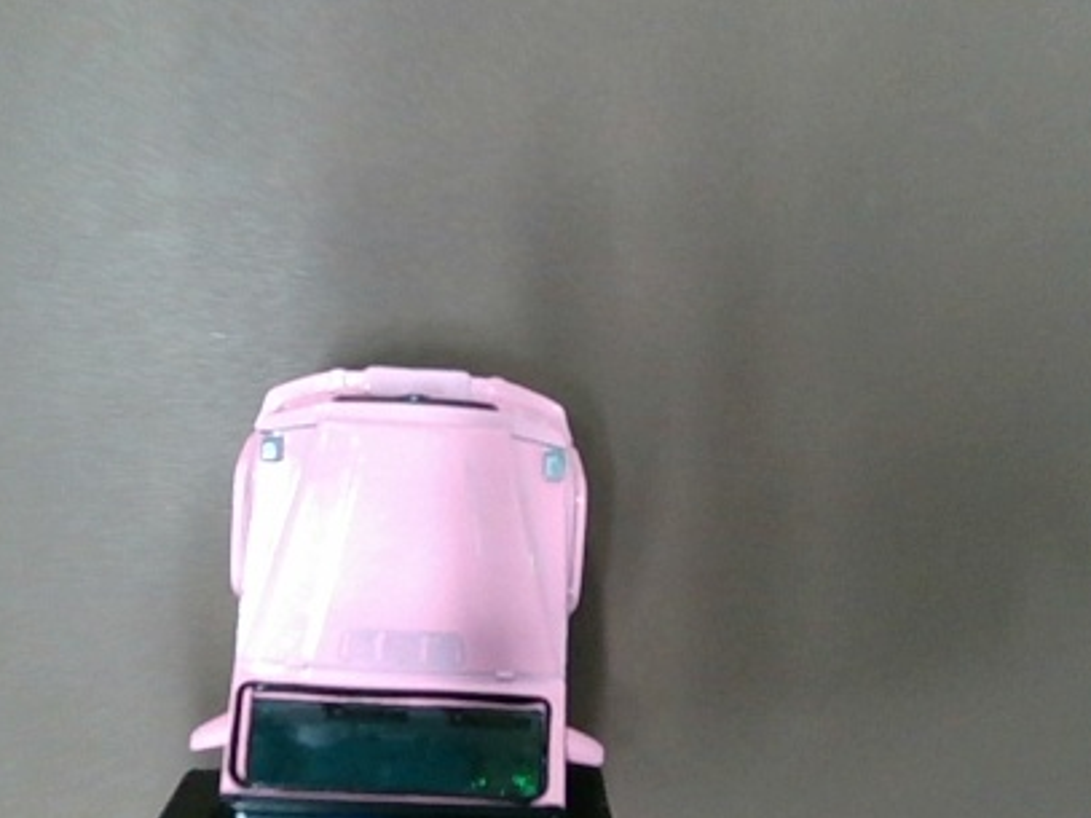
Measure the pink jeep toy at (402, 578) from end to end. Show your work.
True span ≈ 6.0 cm
Endpoints: (395, 798), (409, 372)
Apparent span = √((409 − 395)² + (798 − 372)²) = 426 px
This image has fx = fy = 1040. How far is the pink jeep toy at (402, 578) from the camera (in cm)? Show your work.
Distance from the camera = focal length × true span ÷ apparent span = 1040 × 6.0 ÷ 426 = 14.6 cm
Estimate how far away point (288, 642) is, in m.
0.139
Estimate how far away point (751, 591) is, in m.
0.183
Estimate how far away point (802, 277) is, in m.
0.178
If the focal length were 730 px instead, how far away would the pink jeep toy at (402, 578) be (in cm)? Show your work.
Distance from the camera = focal length × true span ÷ apparent span = 730 × 6.0 ÷ 426 = 10.3 cm
